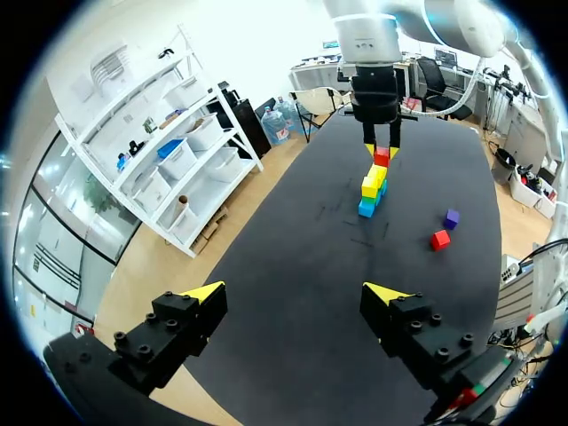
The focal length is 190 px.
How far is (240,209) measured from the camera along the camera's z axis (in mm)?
1679

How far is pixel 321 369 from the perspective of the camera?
0.251 metres

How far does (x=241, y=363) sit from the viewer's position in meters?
0.291

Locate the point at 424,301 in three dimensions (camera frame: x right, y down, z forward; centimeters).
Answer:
(6.2, 3.9, 6.5)

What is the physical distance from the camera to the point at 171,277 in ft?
4.749

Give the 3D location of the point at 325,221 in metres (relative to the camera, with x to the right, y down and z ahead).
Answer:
(0.078, 0.011, 0.442)

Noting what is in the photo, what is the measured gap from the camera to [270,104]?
85.57 inches

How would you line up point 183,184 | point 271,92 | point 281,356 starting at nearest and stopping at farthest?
point 281,356 → point 183,184 → point 271,92

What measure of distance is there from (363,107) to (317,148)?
42.0cm

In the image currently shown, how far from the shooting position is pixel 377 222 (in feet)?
1.294

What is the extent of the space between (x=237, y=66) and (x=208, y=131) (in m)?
1.125

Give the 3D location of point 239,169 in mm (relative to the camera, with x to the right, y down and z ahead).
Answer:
(-518, -456, 1722)

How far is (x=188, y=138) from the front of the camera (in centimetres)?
129.0

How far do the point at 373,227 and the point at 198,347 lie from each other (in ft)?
1.307

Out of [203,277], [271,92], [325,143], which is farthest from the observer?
[271,92]

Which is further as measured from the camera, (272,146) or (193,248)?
(272,146)

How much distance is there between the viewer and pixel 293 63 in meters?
2.138

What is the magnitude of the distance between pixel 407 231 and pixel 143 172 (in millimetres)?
1791

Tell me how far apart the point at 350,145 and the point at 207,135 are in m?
1.229

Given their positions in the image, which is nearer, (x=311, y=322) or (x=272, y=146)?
(x=311, y=322)

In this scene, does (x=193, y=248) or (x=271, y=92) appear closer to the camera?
(x=193, y=248)

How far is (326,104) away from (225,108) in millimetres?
890

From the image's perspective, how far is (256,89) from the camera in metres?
1.929
